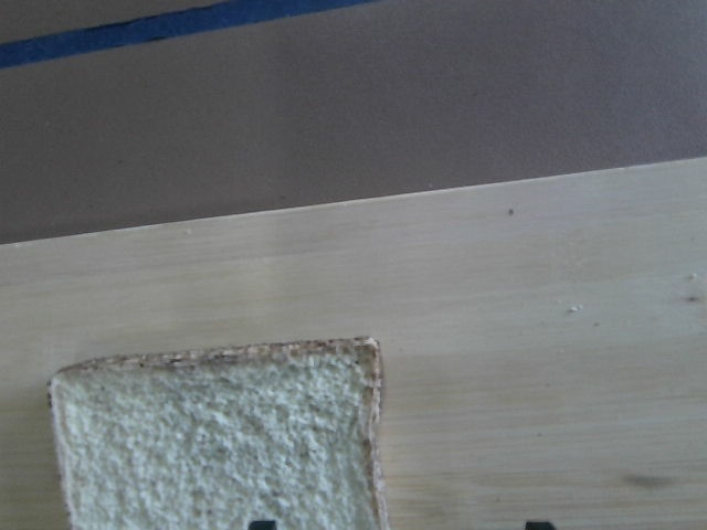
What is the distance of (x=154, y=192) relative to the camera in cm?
19.3

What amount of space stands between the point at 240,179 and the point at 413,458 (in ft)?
0.38

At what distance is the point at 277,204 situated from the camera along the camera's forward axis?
187mm

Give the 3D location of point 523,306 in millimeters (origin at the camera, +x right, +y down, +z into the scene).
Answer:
(54, 14, 164)

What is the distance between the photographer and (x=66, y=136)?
199 millimetres

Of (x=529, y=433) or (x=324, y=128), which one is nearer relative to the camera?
(x=529, y=433)

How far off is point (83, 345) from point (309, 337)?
0.272 ft

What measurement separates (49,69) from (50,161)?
3.7 centimetres

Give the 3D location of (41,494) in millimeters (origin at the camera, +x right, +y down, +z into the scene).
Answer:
(-113, 83, 183)

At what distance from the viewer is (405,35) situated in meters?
0.18

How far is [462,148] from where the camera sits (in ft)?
0.59

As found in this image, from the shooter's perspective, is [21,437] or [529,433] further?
[21,437]

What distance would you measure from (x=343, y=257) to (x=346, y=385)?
4.2 cm

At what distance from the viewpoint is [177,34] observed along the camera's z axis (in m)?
0.20

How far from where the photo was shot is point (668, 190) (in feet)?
0.53

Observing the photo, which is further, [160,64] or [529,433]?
[160,64]

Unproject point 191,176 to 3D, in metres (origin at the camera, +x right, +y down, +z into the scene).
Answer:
(-0.061, -0.033, 0.191)

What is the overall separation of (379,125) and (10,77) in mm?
149

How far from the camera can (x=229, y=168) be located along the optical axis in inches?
7.47

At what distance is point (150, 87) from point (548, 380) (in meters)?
0.18

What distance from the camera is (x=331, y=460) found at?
0.17m
